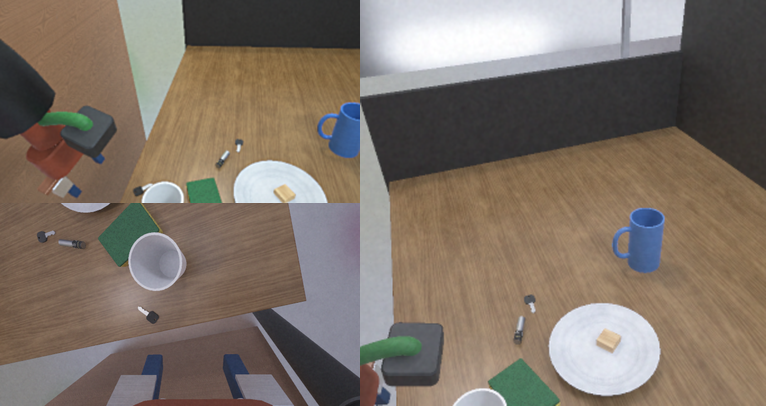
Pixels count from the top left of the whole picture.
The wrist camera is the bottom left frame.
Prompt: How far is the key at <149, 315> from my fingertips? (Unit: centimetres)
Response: About 21.8 cm.

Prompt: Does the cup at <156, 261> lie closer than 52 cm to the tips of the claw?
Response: Yes.

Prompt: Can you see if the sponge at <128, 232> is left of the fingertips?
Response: Yes.

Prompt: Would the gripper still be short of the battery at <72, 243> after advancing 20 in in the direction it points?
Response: No.

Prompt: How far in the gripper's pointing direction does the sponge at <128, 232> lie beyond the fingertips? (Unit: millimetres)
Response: About 202 mm.

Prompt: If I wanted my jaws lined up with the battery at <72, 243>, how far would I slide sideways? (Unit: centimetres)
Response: Left: 21.6 cm.

